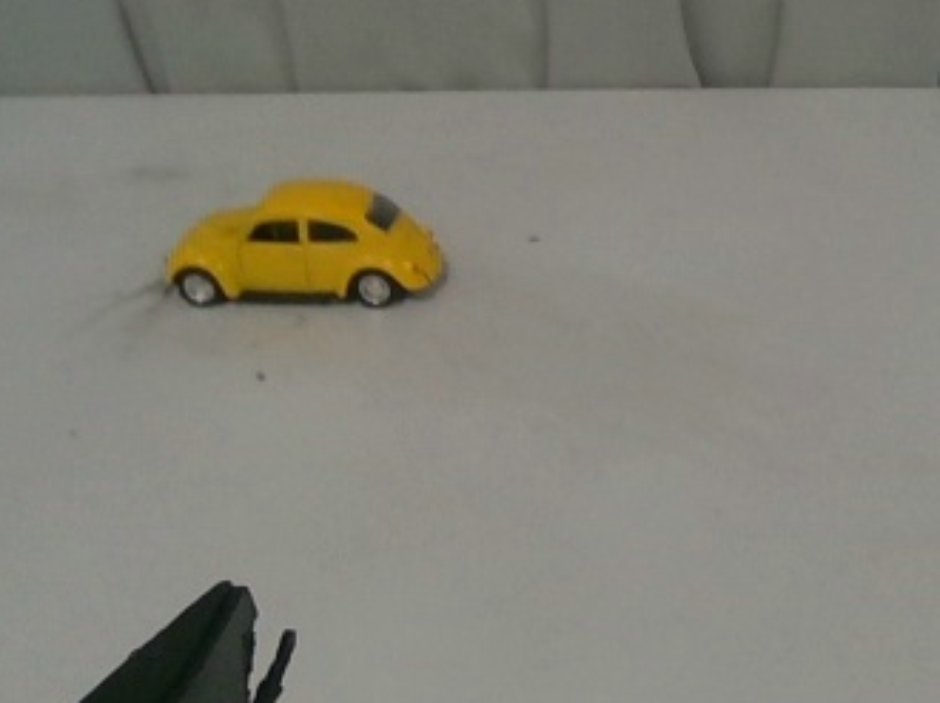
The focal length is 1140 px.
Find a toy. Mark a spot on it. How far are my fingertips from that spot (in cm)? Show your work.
Where the fingertips would meet: pixel (665, 590), depth ≈ 10.0 cm
Toy: pixel (326, 237), depth ≈ 48.2 cm
Forward = object depth − fingertip depth = 48.2 − 10.0 = 38.2 cm
Right of the fingertips ≈ -11.4 cm
Down from the fingertips ≈ -6.4 cm
Straight-line distance = √(forward² + right² + down²) = √(38.2² + (-11.4)² + (-6.4)²) = 40.4 cm
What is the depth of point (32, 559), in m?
0.378
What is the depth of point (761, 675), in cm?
33.2
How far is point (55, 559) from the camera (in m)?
0.378
